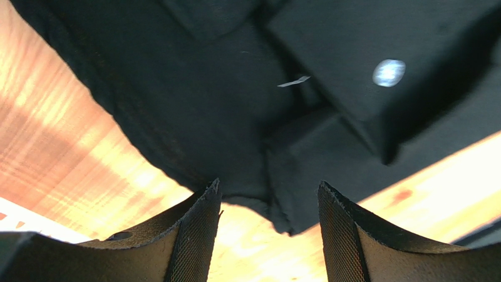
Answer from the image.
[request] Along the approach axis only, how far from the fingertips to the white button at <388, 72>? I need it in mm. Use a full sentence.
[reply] Looking down the gripper's axis, the fingertips are behind the white button at <388, 72> by 34 mm.
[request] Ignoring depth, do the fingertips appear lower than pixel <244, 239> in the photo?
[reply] No.
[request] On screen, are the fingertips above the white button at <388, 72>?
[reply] No.
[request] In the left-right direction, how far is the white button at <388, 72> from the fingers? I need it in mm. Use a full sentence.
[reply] The lateral move that lines the hand up with the white button at <388, 72> is 59 mm right.
